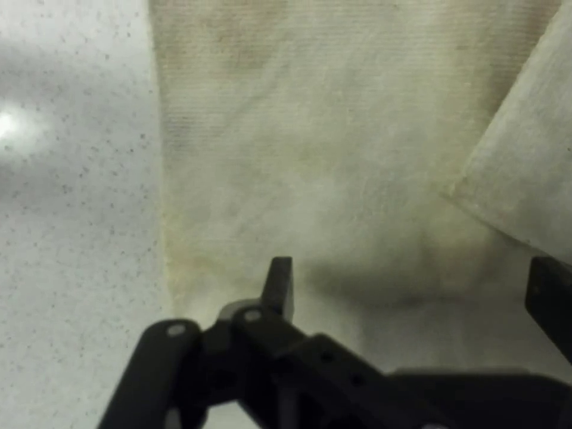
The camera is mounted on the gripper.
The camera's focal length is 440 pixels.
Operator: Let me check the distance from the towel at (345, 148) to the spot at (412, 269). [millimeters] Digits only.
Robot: 60
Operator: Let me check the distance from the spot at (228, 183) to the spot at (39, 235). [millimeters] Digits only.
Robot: 96
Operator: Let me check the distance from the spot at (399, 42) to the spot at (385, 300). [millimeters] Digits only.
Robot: 108
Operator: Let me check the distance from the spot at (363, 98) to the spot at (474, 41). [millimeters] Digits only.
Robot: 47
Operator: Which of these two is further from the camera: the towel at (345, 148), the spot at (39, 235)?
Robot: spot at (39, 235)
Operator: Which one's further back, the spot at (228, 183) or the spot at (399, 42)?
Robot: spot at (228, 183)
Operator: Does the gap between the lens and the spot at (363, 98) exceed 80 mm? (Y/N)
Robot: Y
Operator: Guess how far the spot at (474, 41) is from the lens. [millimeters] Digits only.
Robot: 162
